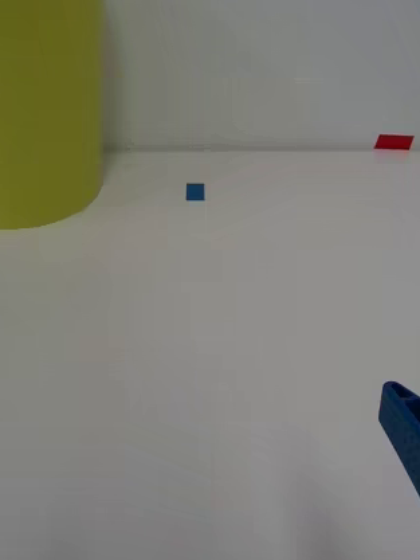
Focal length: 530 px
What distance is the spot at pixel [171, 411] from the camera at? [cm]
32.4
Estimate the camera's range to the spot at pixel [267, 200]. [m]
0.546
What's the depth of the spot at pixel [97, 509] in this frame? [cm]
27.1
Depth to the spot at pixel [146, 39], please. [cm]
56.3
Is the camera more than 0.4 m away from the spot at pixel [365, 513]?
No.
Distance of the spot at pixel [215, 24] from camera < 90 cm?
Yes.
